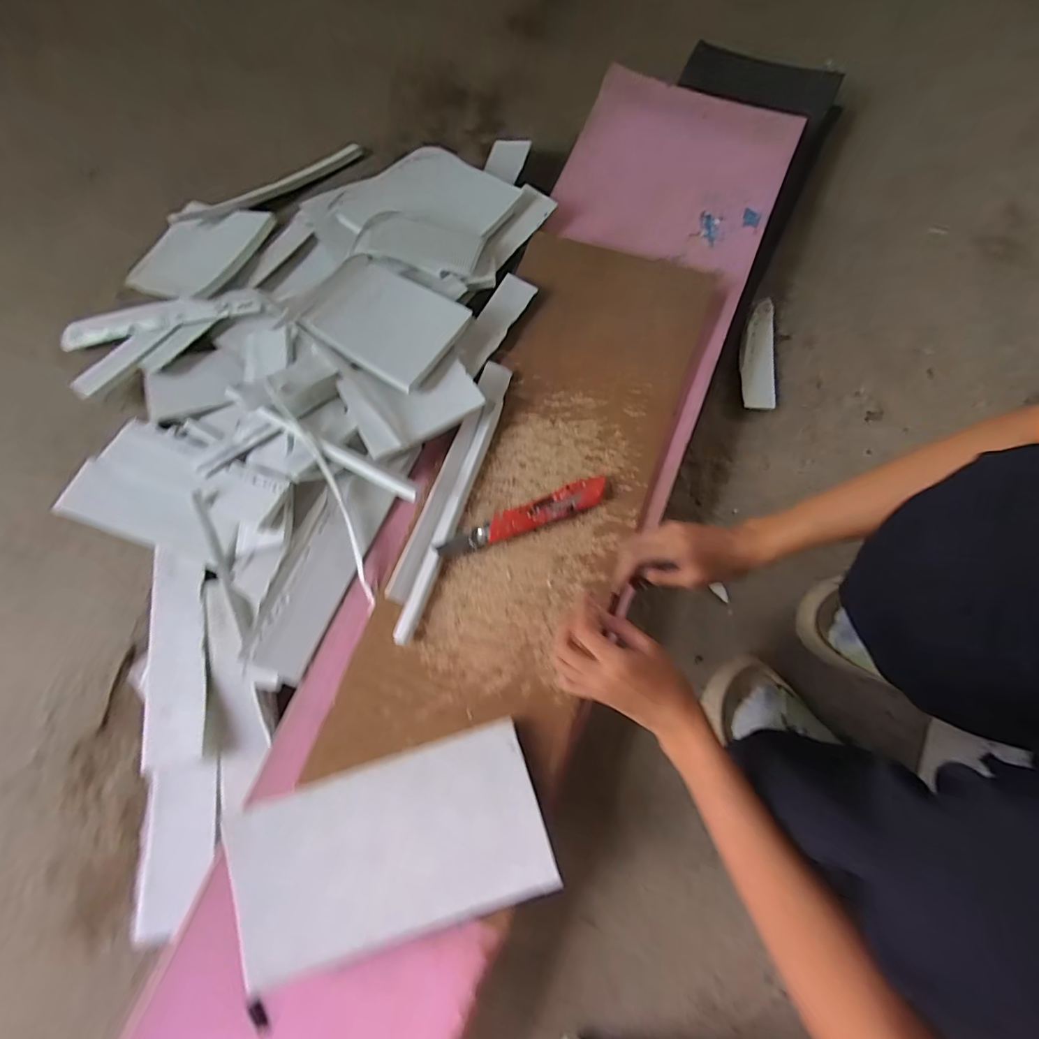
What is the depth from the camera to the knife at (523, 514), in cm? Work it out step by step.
Opposite edges: (437, 551), (611, 485)
Actual size parallel to the image plane ≈ 19.3 cm
Size in the image = √((611 − 437)² + (551 − 485)²) = 186 px
Focal length ≈ 470 px
Distance = focal length × actual size ÷ size in the image = 470 × 19.3 ÷ 186 = 48.8 cm
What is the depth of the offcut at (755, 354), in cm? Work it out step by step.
Opposite edges: (756, 303), (758, 411)
Actual size parallel to the image plane ≈ 13.6 cm
Size in the image = √((758 − 756)² + (411 − 303)²) = 108 px
Distance = focal length × actual size ÷ size in the image = 470 × 13.6 ÷ 108 = 59.2 cm
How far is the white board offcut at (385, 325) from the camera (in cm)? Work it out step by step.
Opposite edges: (326, 281), (446, 353)
Actual size parallel to the image plane ≈ 15.3 cm
Size in the image = √((446 − 326)² + (353 − 281)²) = 140 px
Distance = focal length × actual size ÷ size in the image = 470 × 15.3 ÷ 140 = 51.4 cm
